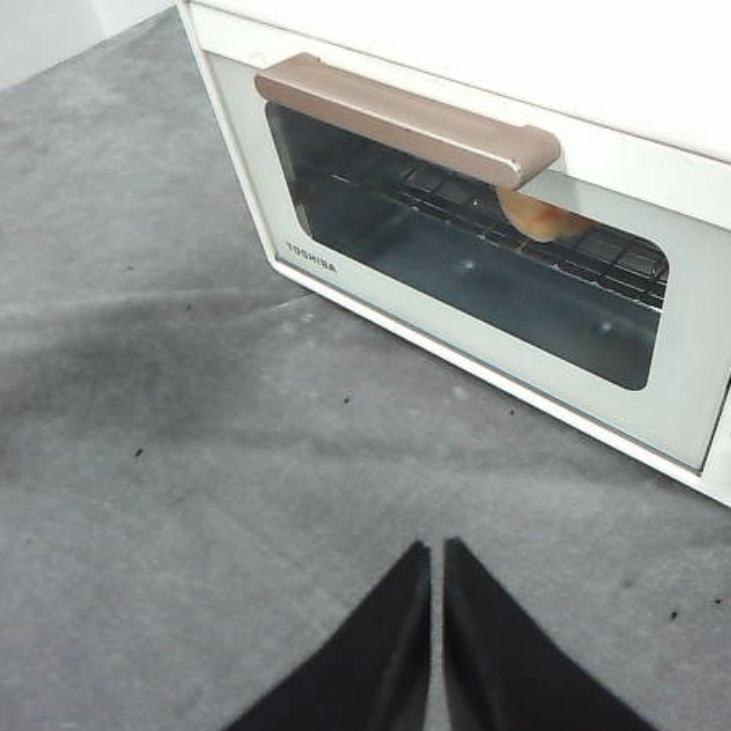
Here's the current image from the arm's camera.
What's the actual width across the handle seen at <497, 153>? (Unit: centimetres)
About 2.3 centimeters
